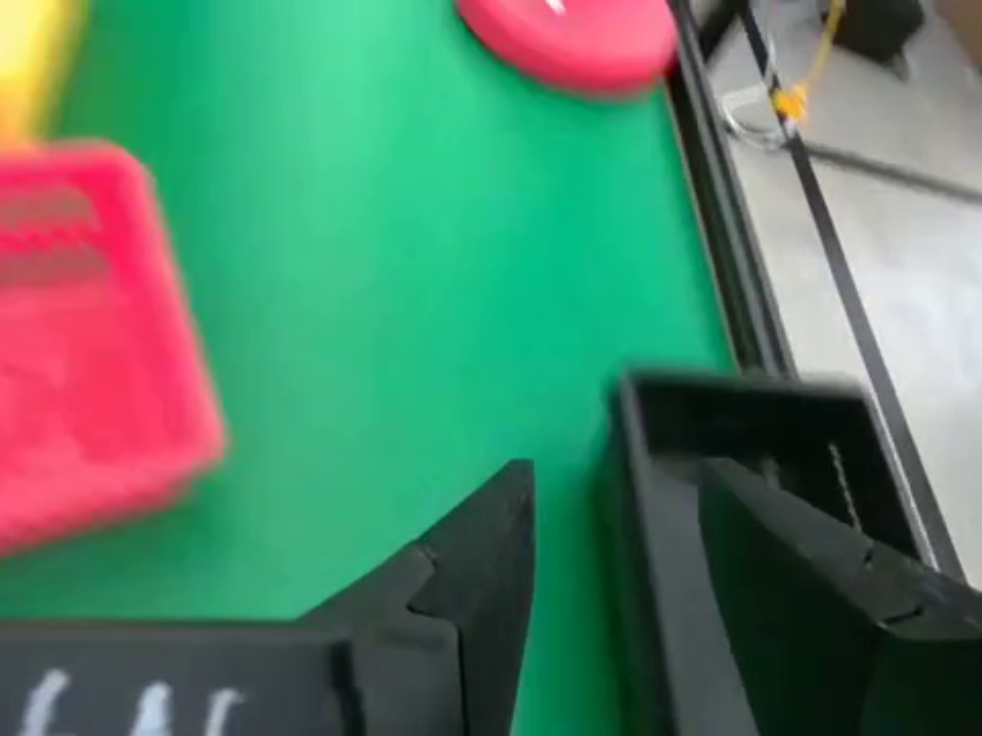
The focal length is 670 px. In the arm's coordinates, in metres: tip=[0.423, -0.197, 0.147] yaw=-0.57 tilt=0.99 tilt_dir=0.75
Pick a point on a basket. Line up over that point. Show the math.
Basket: at (776, 442)
Where the gripper would land: (431, 650)
Offset right in the picture ≈ 0.135 m
Offset up in the picture ≈ 0.088 m
Picture right, in the arm's axes = (cos(yaw), sin(yaw)) = (cos(-0.57), sin(-0.57)) = (0.842, -0.540)
Picture up, in the arm's axes = (-sin(yaw), cos(yaw)) = (0.540, 0.842)
Move = offset right × picture right + offset up × picture up = 0.135 × (0.842, -0.540) + 0.088 × (0.540, 0.842) = (0.161, 0.001) m
Goal = tip + move = (0.423, -0.197) + (0.161, 0.001) = (0.584, -0.196) m
Length of the move = √(0.161² + 0.001²) = 0.161 m
Lined up to begin with (within 0.02 m)? 0.161 ≥ 0.02, so no
